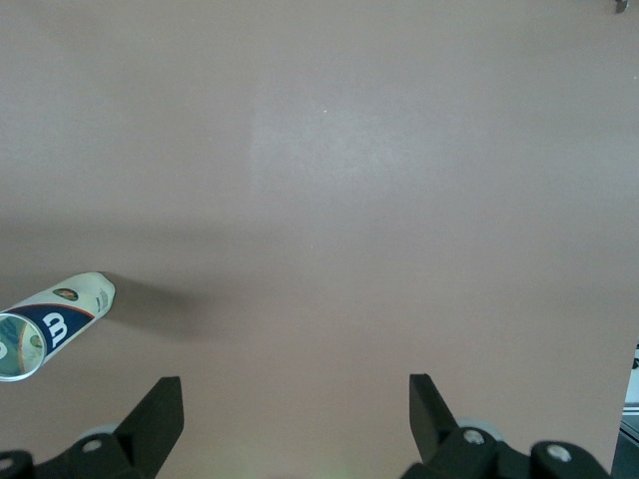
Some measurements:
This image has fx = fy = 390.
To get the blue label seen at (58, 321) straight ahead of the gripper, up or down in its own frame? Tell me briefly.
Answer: You'd move down.
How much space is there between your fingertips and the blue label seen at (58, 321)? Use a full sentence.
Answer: The distance from the fingertips to the blue label seen at (58, 321) is 44.0 centimeters.
